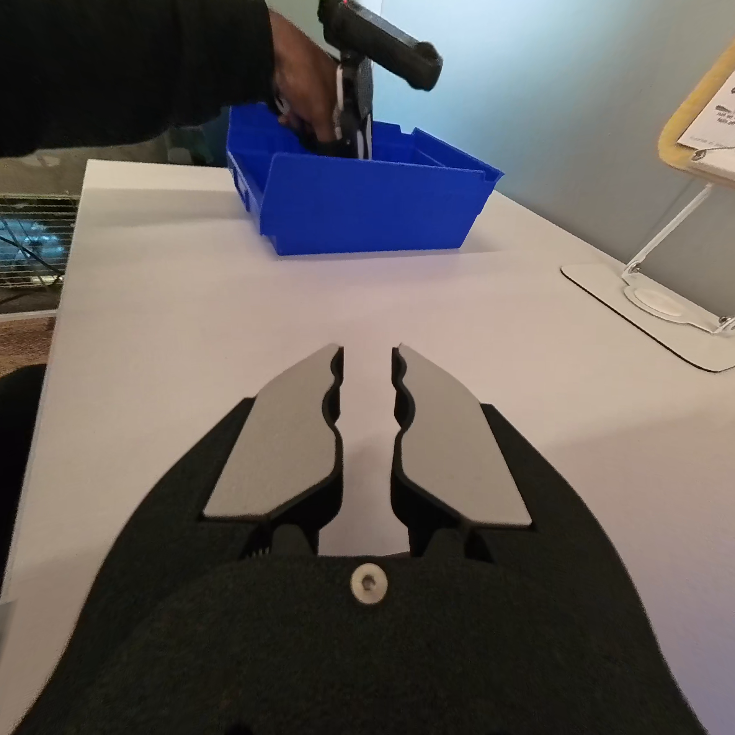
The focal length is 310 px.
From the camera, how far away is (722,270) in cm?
44.3

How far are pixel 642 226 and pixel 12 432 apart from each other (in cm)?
81.4

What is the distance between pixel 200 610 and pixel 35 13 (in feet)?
1.262

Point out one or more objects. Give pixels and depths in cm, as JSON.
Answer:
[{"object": "white table", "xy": [199, 318], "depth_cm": 25.3}, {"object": "blue bin", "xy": [366, 206], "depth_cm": 33.6}, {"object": "paper sheet", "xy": [718, 125], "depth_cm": 37.5}]

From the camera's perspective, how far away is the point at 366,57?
0.305 metres

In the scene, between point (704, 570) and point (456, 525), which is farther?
point (704, 570)

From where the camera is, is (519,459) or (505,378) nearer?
(519,459)

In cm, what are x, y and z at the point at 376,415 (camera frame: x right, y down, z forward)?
(0.6, 3.4, 21.9)

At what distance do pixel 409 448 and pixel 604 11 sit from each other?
826 mm

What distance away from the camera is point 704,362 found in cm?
34.3

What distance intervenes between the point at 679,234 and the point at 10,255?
6.164 feet

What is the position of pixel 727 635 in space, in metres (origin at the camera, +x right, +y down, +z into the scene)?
(0.188, 0.140, 0.161)

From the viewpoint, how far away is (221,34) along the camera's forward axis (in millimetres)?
270

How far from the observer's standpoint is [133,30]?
23.9 cm

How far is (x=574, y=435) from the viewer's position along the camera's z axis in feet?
0.782

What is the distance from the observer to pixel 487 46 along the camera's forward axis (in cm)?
68.4

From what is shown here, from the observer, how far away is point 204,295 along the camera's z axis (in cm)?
27.3

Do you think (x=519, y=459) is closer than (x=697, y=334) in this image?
Yes
